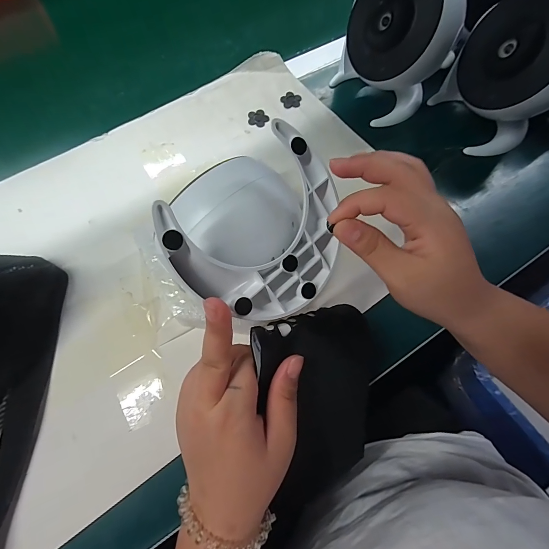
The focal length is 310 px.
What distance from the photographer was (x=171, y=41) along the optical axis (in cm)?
42.7

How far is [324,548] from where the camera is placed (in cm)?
24.2

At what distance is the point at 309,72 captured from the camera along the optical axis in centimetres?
42.8

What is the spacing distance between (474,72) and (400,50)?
8.6cm

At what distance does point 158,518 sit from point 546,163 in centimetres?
53.0

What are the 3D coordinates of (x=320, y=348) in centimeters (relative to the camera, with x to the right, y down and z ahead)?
(3.4, 5.6, 24.0)

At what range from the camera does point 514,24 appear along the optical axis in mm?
299

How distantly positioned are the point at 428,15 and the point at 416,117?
12.5 cm

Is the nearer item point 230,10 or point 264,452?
point 264,452

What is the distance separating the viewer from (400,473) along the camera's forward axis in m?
0.331

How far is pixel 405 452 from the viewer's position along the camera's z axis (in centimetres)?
35.4

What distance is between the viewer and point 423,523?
0.709 feet

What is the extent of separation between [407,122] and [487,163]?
0.355 feet

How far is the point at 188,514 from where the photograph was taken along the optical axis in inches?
7.94

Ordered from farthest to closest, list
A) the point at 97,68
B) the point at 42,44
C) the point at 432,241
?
1. the point at 42,44
2. the point at 97,68
3. the point at 432,241

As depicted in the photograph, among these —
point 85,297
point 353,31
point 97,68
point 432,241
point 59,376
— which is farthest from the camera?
point 97,68

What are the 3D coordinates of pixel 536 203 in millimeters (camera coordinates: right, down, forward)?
(283, -77, 347)

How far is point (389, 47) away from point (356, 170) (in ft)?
0.726

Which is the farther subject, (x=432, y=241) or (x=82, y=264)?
(x=82, y=264)

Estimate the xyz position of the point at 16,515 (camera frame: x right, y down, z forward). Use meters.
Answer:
(-0.188, 0.175, 0.227)

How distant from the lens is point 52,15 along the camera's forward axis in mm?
565

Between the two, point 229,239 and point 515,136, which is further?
point 515,136

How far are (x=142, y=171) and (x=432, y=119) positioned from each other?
36.6cm
